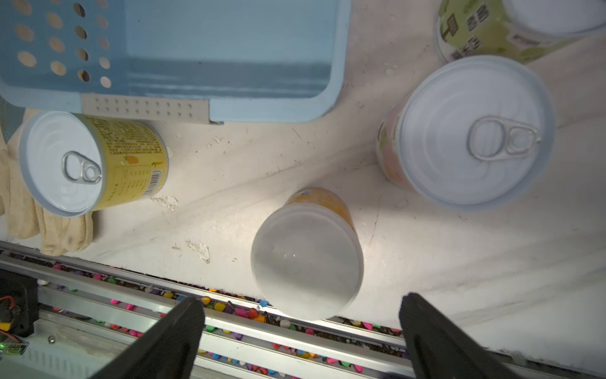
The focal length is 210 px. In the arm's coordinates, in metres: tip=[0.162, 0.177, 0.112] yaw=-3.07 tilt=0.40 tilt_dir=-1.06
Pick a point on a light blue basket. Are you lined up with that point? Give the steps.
Light blue basket: at (249, 59)
Spot straight below the gripper: (309, 275)
Gap right in the picture ≈ -0.063 m
Gap up in the picture ≈ 0.142 m
Picture right, in the arm's axes = (cos(yaw), sin(yaw)) = (cos(-3.07), sin(-3.07)) = (-0.997, -0.072)
Picture up, in the arm's axes = (-sin(yaw), cos(yaw)) = (0.072, -0.997)
Move = gap right * picture right + gap up * picture up = -0.063 * (-0.997, -0.072) + 0.142 * (0.072, -0.997) = (0.073, -0.137) m
Target = tip + move = (0.162, 0.177) + (0.073, -0.137) = (0.235, 0.040) m
Distance to move = sqrt(0.073^2 + (-0.137)^2) = 0.155 m
Lined up (within 0.02 m)? 0.155 >= 0.02, so no
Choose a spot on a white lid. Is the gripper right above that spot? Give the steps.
White lid: at (306, 255)
Spot straight below the gripper: (309, 275)
Gap right in the picture ≈ -0.002 m
Gap up in the picture ≈ 0.011 m
Picture right, in the arm's axes = (cos(yaw), sin(yaw)) = (cos(-3.07), sin(-3.07)) = (-0.997, -0.072)
Picture up, in the arm's axes = (-sin(yaw), cos(yaw)) = (0.072, -0.997)
Move = gap right * picture right + gap up * picture up = -0.002 * (-0.997, -0.072) + 0.011 * (0.072, -0.997) = (0.003, -0.011) m
Target = tip + move = (0.162, 0.177) + (0.003, -0.011) = (0.165, 0.166) m
Distance to move = sqrt(0.003^2 + (-0.011)^2) = 0.011 m
Lined up (within 0.02 m)? 0.011 < 0.02, so yes
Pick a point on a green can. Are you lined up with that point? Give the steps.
Green can: at (516, 29)
Spot straight below the gripper: (309, 275)
Gap right in the picture ≈ 0.103 m
Gap up in the picture ≈ 0.123 m
Picture right, in the arm's axes = (cos(yaw), sin(yaw)) = (cos(-3.07), sin(-3.07)) = (-0.997, -0.072)
Picture up, in the arm's axes = (-sin(yaw), cos(yaw)) = (0.072, -0.997)
Move = gap right * picture right + gap up * picture up = 0.103 * (-0.997, -0.072) + 0.123 * (0.072, -0.997) = (-0.094, -0.130) m
Target = tip + move = (0.162, 0.177) + (-0.094, -0.130) = (0.068, 0.047) m
Distance to move = sqrt((-0.094)^2 + (-0.130)^2) = 0.160 m
Lined up (within 0.02 m)? 0.160 >= 0.02, so no
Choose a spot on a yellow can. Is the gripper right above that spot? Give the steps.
Yellow can: at (93, 163)
Spot straight below the gripper: (309, 275)
Gap right in the picture ≈ -0.159 m
Gap up in the picture ≈ 0.059 m
Picture right, in the arm's axes = (cos(yaw), sin(yaw)) = (cos(-3.07), sin(-3.07)) = (-0.997, -0.072)
Picture up, in the arm's axes = (-sin(yaw), cos(yaw)) = (0.072, -0.997)
Move = gap right * picture right + gap up * picture up = -0.159 * (-0.997, -0.072) + 0.059 * (0.072, -0.997) = (0.163, -0.047) m
Target = tip + move = (0.162, 0.177) + (0.163, -0.047) = (0.325, 0.130) m
Distance to move = sqrt(0.163^2 + (-0.047)^2) = 0.170 m
Lined up (within 0.02 m)? 0.170 >= 0.02, so no
